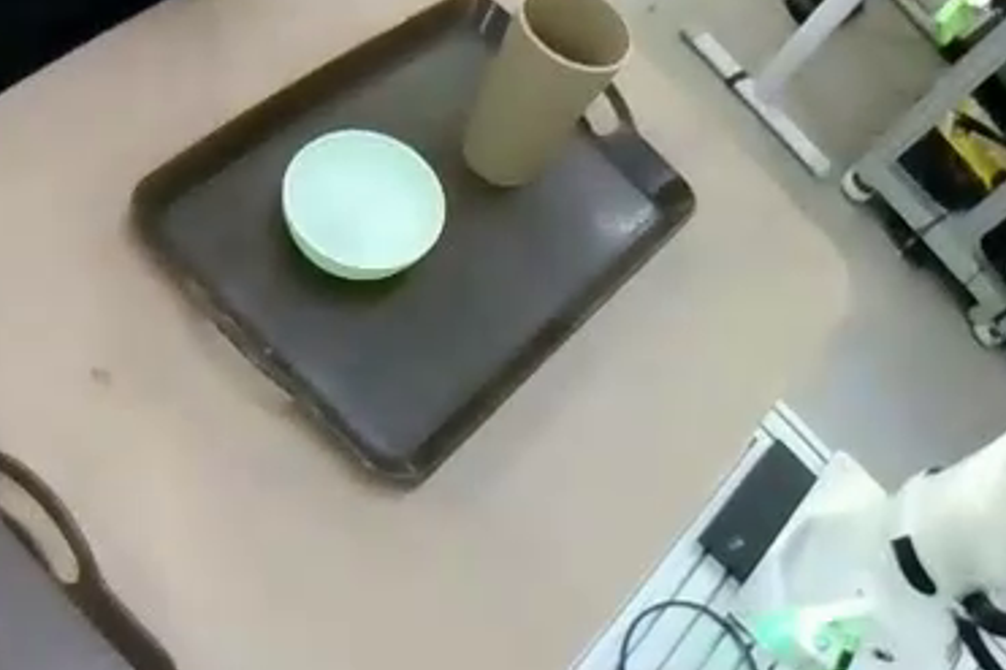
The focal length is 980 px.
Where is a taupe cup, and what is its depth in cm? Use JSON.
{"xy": [565, 82], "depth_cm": 64.8}
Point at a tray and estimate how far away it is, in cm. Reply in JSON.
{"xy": [402, 367], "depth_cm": 68.1}
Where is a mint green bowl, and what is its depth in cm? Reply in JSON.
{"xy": [364, 204], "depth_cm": 65.9}
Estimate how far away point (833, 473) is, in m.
0.996
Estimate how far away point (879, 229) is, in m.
2.358
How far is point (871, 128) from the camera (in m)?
2.509
